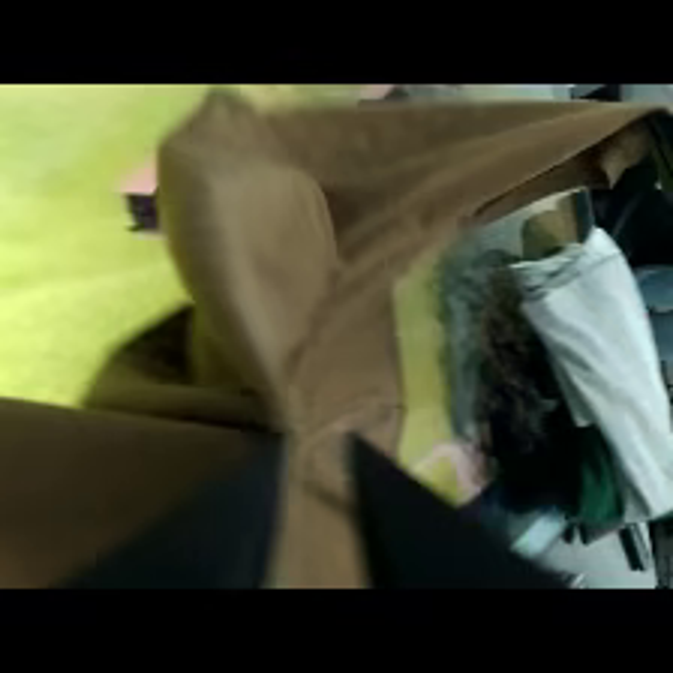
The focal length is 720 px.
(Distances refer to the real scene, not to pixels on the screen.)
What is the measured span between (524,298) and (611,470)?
0.739 ft

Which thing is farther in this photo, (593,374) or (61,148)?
(593,374)

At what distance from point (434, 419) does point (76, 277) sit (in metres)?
0.419

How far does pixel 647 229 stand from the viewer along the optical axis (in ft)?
5.811

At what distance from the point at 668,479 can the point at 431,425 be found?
0.346 meters

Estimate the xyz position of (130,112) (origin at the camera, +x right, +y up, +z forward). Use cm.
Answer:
(-11.5, 14.9, 45.4)

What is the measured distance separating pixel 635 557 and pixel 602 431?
15.53 inches

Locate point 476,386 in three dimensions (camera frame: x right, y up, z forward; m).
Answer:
(0.178, -0.042, 0.790)

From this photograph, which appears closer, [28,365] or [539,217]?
[28,365]

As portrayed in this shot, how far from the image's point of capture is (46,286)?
40.0cm

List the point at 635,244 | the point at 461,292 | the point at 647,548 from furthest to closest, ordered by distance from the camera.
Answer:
the point at 635,244
the point at 647,548
the point at 461,292

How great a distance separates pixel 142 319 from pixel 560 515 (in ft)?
2.156

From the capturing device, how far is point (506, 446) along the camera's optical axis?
0.829 metres

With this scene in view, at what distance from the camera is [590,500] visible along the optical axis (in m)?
0.848

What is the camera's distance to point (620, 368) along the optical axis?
0.837 m

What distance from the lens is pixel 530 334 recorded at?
866 mm

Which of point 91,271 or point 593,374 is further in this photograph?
point 593,374

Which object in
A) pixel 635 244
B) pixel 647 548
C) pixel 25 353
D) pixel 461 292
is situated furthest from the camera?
pixel 635 244

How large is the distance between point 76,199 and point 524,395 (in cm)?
60.3

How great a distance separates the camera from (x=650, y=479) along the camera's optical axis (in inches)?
33.33

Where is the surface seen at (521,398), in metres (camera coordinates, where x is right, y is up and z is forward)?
(0.246, -0.059, 0.856)

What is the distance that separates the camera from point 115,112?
446 mm

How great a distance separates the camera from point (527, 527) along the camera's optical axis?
33.33 inches
